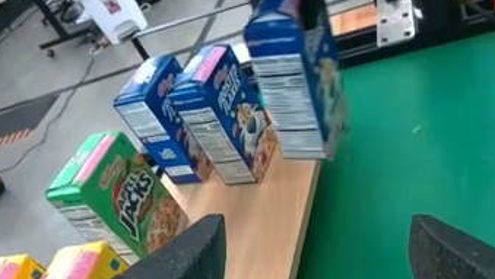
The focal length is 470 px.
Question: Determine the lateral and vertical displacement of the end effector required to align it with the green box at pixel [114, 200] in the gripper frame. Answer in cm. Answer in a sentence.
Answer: Shift 14 cm to the left and 12 cm down.

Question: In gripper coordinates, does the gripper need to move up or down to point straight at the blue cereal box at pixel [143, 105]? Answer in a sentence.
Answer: Shift down.

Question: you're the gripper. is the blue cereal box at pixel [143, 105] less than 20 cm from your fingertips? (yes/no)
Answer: no

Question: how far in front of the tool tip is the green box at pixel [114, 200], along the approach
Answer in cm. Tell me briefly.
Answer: Around 26 cm forward.

